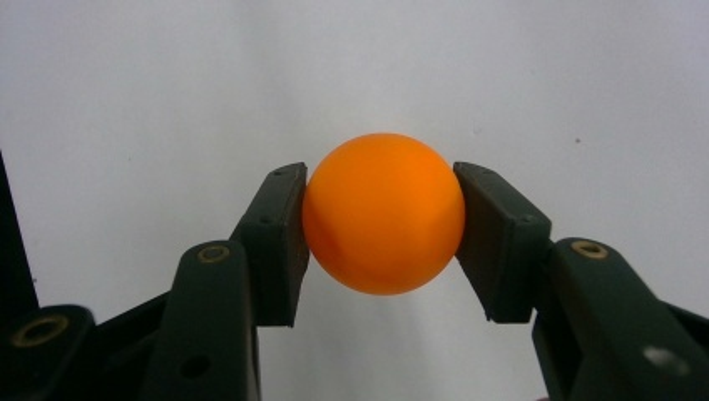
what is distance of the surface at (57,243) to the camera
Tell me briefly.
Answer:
Looks like 19.3 cm.
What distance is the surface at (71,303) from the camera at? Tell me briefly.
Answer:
18.1 cm from the camera.
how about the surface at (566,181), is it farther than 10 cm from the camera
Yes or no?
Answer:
Yes.
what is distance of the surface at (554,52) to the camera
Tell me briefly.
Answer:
Its depth is about 18.7 cm.
